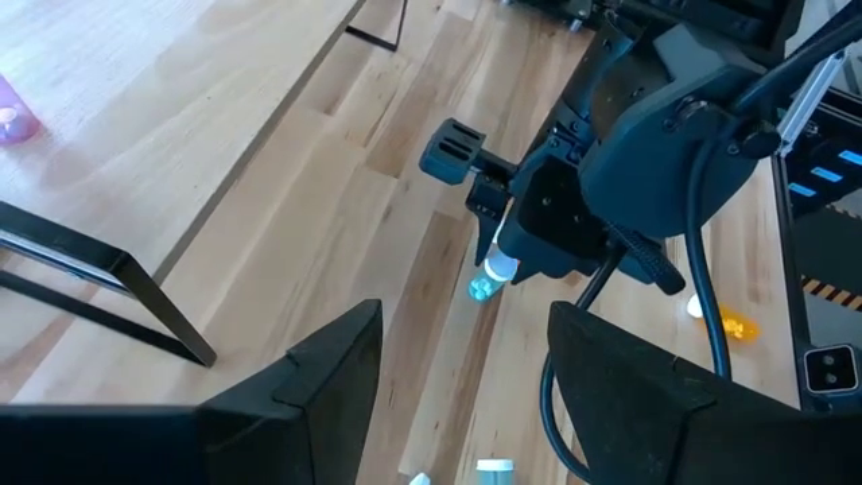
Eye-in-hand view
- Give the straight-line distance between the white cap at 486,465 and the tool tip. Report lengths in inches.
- 11.0 inches
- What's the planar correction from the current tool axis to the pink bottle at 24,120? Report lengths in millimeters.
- left by 221 millimeters, up by 40 millimeters
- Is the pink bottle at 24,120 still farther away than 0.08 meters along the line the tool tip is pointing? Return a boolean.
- true
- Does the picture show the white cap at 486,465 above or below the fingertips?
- below
